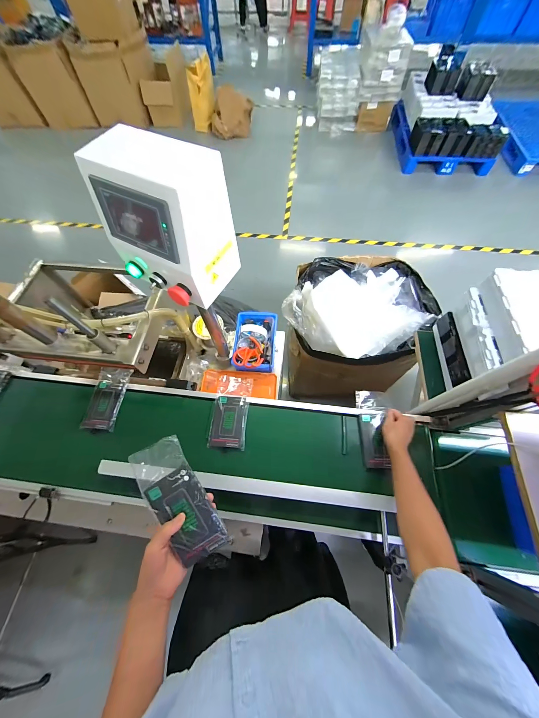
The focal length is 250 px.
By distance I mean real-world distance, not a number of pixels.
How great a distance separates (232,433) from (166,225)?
48.7 cm

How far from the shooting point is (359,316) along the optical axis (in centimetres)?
107.2

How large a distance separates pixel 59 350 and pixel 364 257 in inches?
46.92

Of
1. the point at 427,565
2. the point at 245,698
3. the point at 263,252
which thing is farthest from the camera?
the point at 263,252

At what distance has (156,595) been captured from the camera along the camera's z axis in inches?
13.92

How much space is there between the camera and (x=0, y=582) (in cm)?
102.1

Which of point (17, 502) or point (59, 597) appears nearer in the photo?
point (17, 502)

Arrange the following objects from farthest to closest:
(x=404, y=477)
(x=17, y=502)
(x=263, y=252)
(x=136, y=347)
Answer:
(x=263, y=252) > (x=17, y=502) > (x=136, y=347) > (x=404, y=477)

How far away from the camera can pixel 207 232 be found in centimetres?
37.7

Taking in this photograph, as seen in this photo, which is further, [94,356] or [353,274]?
[353,274]

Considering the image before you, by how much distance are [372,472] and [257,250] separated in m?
1.689

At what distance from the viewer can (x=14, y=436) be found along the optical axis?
1029 mm

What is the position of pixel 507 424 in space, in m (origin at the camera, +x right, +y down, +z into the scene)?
(0.479, 0.133, 0.512)

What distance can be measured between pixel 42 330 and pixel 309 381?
108.4 centimetres

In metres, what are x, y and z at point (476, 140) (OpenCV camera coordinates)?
(1.567, -1.655, 1.926)

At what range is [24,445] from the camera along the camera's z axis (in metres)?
1.069

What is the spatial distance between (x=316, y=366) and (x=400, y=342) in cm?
39.4

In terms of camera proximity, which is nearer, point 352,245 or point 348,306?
point 348,306

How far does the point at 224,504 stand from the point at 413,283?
114.8 centimetres

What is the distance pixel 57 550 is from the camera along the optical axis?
1109mm

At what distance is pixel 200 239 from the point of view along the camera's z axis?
1.217ft

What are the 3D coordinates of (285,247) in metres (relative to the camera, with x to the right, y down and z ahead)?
(0.121, -0.851, 1.929)

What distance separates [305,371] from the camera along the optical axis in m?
1.309
